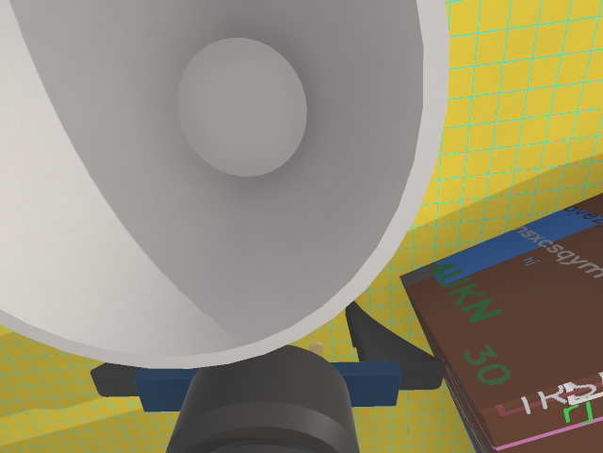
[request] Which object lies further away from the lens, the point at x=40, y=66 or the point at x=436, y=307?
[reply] the point at x=436, y=307
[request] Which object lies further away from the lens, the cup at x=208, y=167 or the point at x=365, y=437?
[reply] the point at x=365, y=437
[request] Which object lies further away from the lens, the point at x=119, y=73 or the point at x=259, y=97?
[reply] the point at x=259, y=97
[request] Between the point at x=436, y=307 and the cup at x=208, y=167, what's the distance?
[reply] about 11.1 cm
